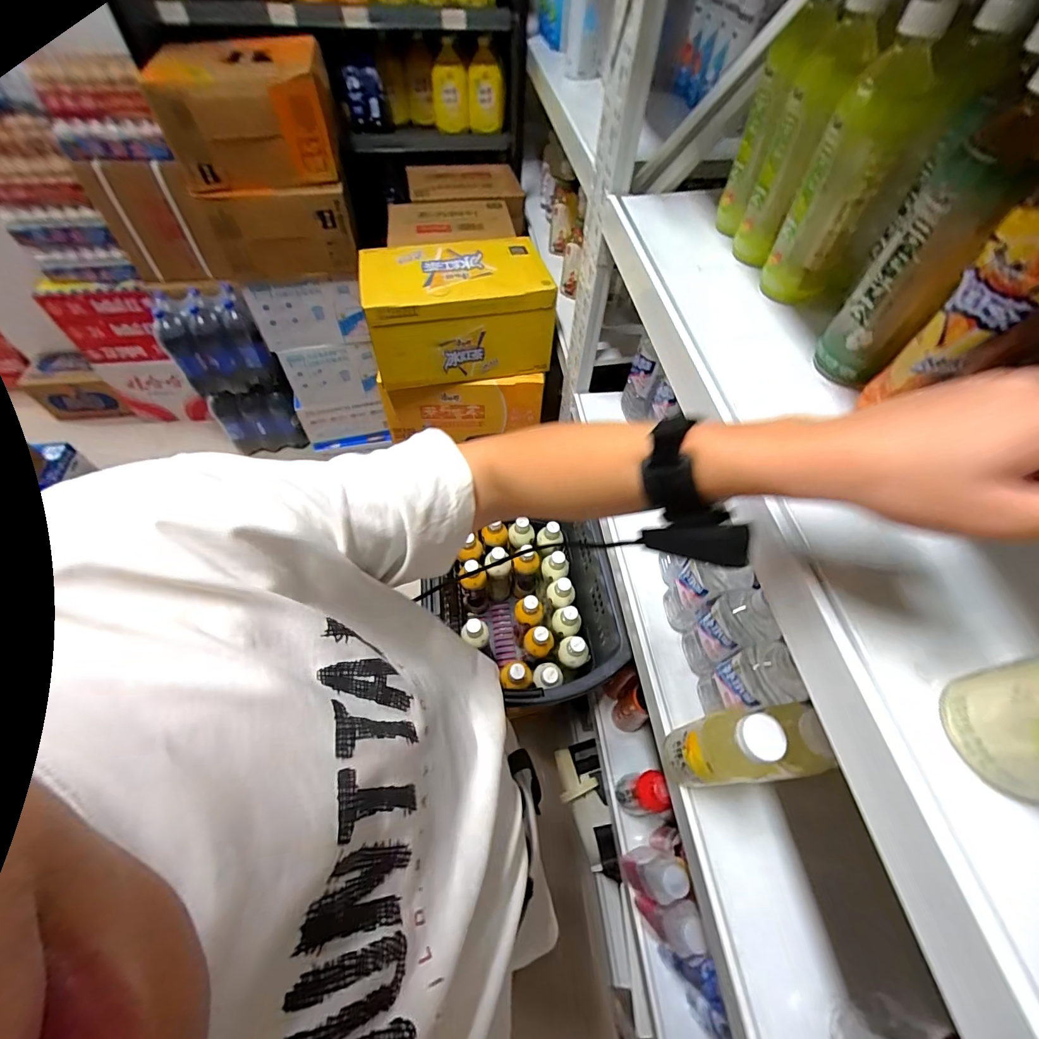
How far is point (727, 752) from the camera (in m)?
0.455
